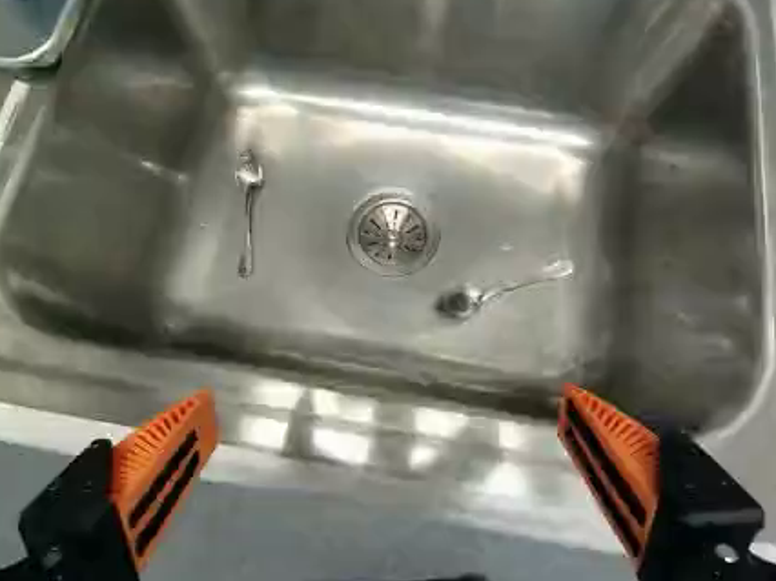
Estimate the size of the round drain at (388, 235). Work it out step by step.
Physical size ≈ 10.4 cm
Edge pixels: (362, 203), (416, 269)
Apparent size = √((416 − 362)² + (269 − 203)²) = 85 px
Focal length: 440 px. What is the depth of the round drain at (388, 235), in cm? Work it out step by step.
Distance from the camera = focal length × physical size ÷ apparent size = 440 × 10.4 ÷ 85 = 53.8 cm
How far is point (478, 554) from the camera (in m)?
1.03
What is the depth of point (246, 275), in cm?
48.9
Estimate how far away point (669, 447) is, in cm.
12.3
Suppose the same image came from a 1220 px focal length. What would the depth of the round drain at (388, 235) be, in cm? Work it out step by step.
Distance from the camera = focal length × physical size ÷ apparent size = 1220 × 10.4 ÷ 85 = 149.3 cm
